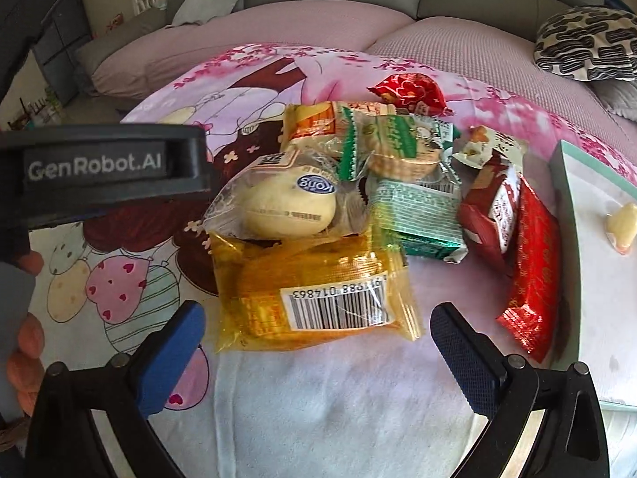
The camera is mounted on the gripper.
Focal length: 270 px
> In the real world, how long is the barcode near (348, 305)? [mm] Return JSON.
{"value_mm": 44}
